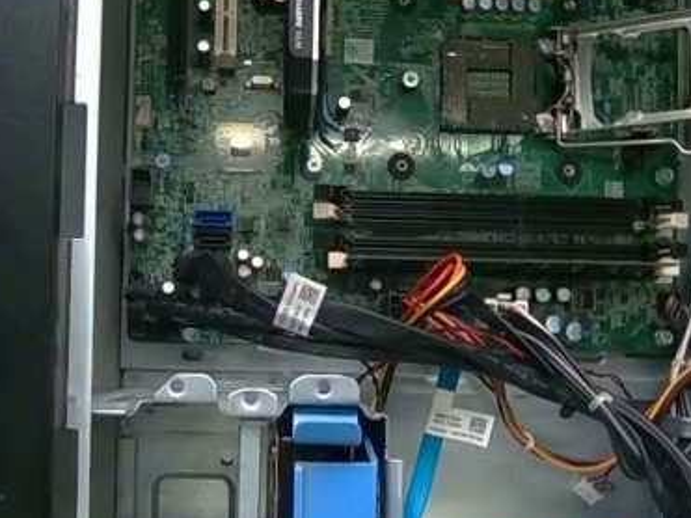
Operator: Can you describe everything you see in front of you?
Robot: I see the inside of an open computer, with a green circuit board full of small components, dark slots and an open socket. Bundles of black, orange, yellow and red wires run across the lower part of the board. Below it there are bare metal panels, a flat blue cable and a bright blue part held in a bay.
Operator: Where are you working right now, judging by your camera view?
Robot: I'm looking down into an opened computer case.
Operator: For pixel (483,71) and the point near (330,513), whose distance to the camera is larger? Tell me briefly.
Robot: That would be pixel (483,71).
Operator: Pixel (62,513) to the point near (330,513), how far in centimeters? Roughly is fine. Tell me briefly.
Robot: Somewhere around 6 centimetres.
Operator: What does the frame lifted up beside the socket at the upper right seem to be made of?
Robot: It seems to be made of shiny, silver-coloured metal.
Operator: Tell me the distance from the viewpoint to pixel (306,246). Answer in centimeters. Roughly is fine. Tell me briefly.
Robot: It's about 33 centimetres away.
